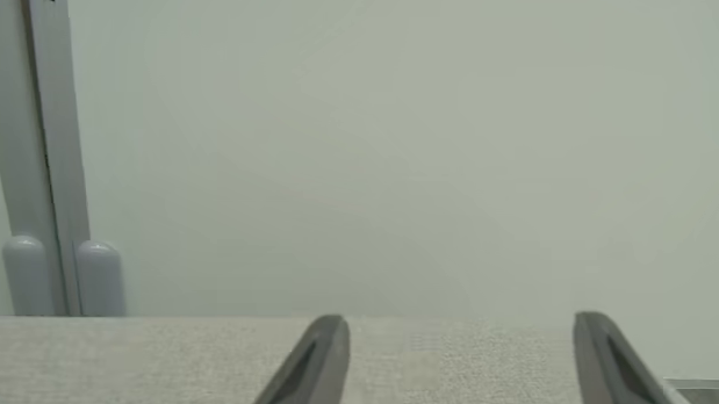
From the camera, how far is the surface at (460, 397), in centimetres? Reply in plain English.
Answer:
Measured from the camera, the surface at (460, 397) is 29.0 cm away.
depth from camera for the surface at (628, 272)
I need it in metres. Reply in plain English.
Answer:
In this image, the depth of the surface at (628, 272) is roughly 0.727 m.
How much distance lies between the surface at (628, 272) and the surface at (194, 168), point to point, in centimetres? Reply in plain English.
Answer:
A straight line from the surface at (628, 272) to the surface at (194, 168) would be 55.1 cm long.
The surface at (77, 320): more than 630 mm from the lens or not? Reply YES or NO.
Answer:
NO
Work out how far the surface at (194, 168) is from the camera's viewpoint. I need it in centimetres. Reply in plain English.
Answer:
In this image, the depth of the surface at (194, 168) is roughly 61.7 cm.
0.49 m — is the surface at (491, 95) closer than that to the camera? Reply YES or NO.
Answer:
NO
